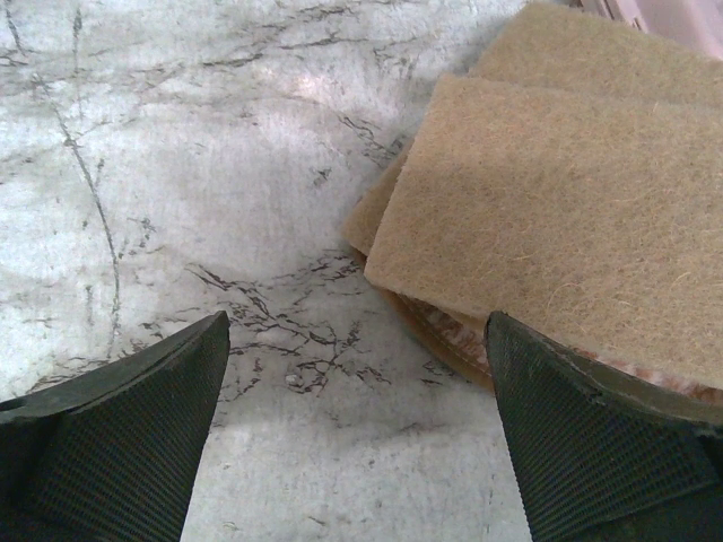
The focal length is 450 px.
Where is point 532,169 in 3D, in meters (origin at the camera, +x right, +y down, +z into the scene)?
(0.062, -0.038, 0.162)

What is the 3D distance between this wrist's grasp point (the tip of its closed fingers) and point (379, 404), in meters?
0.048

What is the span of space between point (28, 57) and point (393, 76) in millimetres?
184

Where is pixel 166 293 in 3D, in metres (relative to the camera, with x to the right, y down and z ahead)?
(-0.083, 0.008, 0.186)

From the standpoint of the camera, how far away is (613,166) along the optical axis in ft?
0.523

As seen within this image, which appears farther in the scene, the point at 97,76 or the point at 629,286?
the point at 97,76

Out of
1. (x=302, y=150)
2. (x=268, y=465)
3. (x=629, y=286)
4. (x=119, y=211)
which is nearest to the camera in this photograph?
(x=629, y=286)

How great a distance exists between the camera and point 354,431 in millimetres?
176

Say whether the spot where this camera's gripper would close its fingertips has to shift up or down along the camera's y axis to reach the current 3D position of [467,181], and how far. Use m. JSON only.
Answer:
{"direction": "up", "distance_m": 0.052}

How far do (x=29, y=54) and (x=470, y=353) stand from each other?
10.08 inches

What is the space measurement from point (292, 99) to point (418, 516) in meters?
0.199

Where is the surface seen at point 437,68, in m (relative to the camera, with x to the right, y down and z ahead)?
(0.041, -0.113, 0.244)

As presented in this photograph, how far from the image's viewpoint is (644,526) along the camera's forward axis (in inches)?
2.70

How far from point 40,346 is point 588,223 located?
0.213m

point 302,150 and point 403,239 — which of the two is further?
point 302,150

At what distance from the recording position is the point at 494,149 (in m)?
0.165

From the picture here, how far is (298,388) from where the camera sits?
17.9 centimetres

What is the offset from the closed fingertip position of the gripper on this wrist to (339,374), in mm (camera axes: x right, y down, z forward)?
(-4, 23, 33)

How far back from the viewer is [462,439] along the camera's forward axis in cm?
17.8

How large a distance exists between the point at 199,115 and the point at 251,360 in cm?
12.3

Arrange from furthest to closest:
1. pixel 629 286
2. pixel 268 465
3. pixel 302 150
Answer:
pixel 302 150 > pixel 268 465 > pixel 629 286

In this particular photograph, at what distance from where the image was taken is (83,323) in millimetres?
179

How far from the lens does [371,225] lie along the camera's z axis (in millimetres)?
194

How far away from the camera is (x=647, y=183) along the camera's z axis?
0.157 metres

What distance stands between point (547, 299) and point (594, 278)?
0.018 m

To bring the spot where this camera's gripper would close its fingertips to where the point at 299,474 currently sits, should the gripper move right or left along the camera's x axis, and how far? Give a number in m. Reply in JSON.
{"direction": "left", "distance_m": 0.019}

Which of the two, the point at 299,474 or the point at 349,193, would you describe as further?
the point at 349,193
